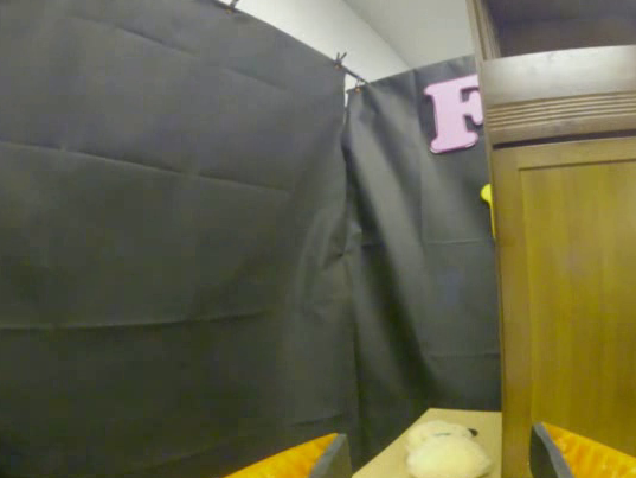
From the camera, how far is the point at (173,45)?
[a] 224.4 centimetres
[b] 93.3 centimetres
[c] 144.7 centimetres
[d] 348.1 centimetres
-> [b]
Of the two, the point at (513,267) and the point at (216,248), which is closest to the camera?
[a] the point at (216,248)
[b] the point at (513,267)
-> [b]
camera to the point at (318,72) distance pls
[a] 72.3 centimetres
[b] 501.3 centimetres
[c] 262.9 centimetres
[d] 137.9 centimetres
-> [d]
In this picture, how far from the camera is the point at (552,241)?
[a] 19.6 centimetres
[b] 37.9 centimetres
-> [b]
In this picture, how far from the camera is the point at (418,170)?
[a] 65.9 centimetres
[b] 227.4 centimetres
[c] 35.4 centimetres
[d] 122.4 centimetres
-> [d]
Tell me the distance from the camera to the point at (126,100).
[a] 136.5 centimetres
[b] 84.4 centimetres
[c] 357.2 centimetres
[d] 220.8 centimetres
-> [b]
What's the 3D distance the point at (173,45) to the point at (513,267)?
[a] 109.9 centimetres
[b] 74.1 centimetres
[c] 49.9 centimetres
[d] 163.1 centimetres
-> [a]
